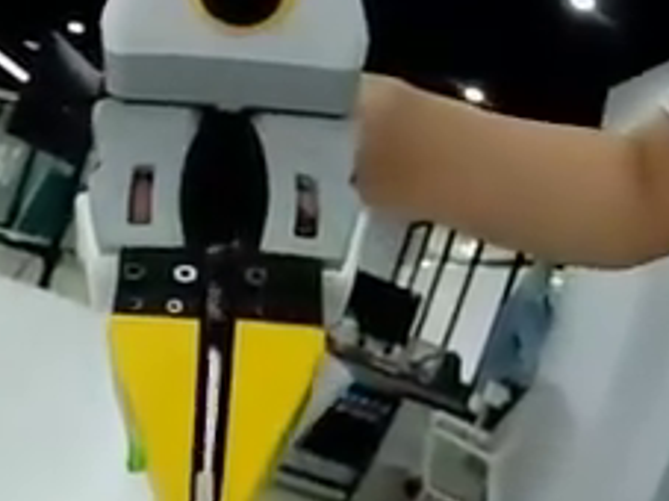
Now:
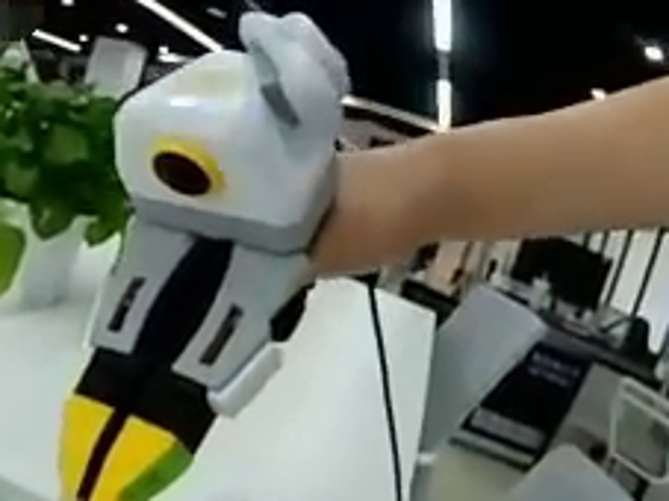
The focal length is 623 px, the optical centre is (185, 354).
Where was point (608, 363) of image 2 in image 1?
[419, 398]
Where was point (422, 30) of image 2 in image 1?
hidden
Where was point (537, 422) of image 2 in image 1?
[349, 460]
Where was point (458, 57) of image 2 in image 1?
hidden
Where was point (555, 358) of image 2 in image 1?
[363, 394]
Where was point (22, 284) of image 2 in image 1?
out of view
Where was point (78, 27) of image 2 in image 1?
out of view
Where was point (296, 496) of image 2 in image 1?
out of view
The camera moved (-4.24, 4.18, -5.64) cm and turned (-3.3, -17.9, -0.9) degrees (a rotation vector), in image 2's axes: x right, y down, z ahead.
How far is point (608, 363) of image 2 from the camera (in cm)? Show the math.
Same point in image 1: (419, 398)
Lens distortion: too large to triangulate
Estimated depth ≈ 245.3 cm
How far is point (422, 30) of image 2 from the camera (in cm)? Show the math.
Same point in image 1: hidden, so can't triangulate
Estimated depth ≈ 449.9 cm
